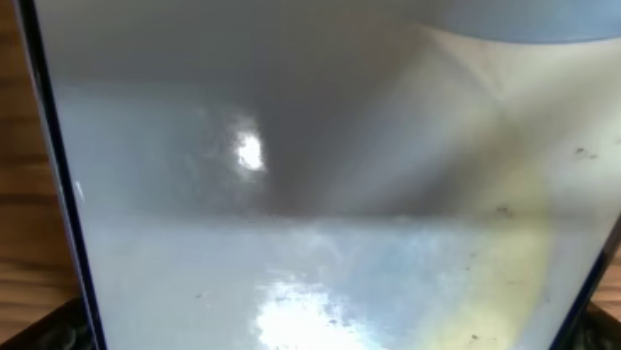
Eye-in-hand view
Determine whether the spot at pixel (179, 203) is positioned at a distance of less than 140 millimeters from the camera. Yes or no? Yes.
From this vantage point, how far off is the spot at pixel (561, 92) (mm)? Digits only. 64
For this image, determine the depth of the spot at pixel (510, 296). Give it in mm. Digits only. 84
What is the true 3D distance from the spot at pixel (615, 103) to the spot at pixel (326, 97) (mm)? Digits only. 35
